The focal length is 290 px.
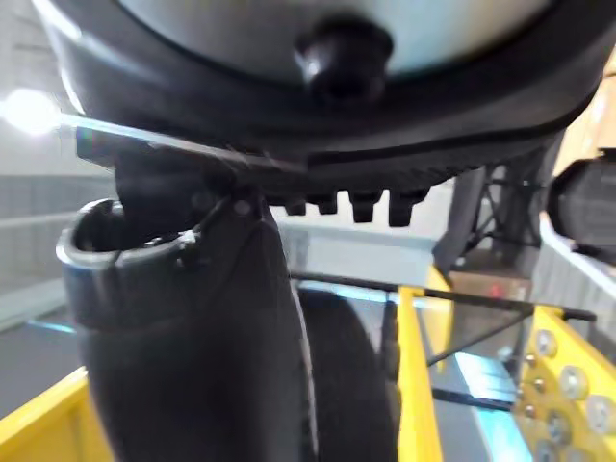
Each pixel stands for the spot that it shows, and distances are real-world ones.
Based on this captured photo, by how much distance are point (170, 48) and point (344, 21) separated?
3.2cm

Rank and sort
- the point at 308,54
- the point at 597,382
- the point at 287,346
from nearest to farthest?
the point at 308,54 → the point at 287,346 → the point at 597,382

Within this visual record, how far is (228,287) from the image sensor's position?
61 millimetres

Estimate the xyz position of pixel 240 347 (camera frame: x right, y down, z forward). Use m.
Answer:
(-0.016, 0.024, 0.062)

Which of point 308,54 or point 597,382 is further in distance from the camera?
point 597,382

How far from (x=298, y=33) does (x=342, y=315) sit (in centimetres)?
8.5

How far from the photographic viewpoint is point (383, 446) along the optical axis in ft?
0.282

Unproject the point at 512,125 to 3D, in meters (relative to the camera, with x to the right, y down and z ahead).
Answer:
(0.043, -0.024, 0.062)

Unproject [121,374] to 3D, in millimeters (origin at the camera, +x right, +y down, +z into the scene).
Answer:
(-37, 27, 56)

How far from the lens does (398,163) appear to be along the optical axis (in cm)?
7.1

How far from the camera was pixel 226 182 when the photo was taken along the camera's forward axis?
70 millimetres

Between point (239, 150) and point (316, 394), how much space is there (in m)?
0.071

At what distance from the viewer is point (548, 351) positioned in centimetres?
89.3

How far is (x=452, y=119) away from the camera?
5.9 centimetres

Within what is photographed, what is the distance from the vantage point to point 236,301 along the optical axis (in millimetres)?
62

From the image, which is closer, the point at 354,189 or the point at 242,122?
the point at 242,122

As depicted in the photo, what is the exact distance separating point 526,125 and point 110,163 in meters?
0.097

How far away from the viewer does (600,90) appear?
15.83 inches

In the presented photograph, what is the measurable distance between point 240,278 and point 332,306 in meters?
0.051

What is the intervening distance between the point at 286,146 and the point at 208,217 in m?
0.023

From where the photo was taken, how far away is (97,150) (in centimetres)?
7.0

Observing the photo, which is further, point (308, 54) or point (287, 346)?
point (287, 346)

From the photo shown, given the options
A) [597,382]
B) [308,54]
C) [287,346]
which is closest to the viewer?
[308,54]
